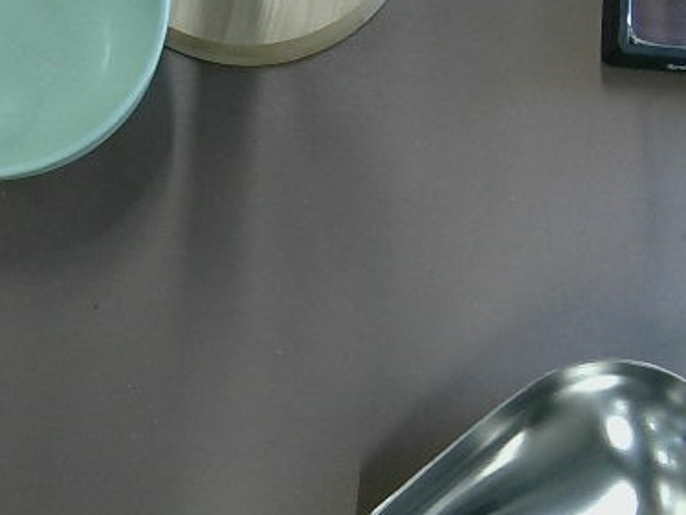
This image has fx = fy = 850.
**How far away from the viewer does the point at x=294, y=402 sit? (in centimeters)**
38.0 cm

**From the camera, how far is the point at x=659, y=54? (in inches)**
16.1 in

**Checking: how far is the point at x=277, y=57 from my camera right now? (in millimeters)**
403 mm

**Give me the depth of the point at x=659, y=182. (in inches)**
16.2 in

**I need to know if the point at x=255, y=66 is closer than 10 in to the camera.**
No

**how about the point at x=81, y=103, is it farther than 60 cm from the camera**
No

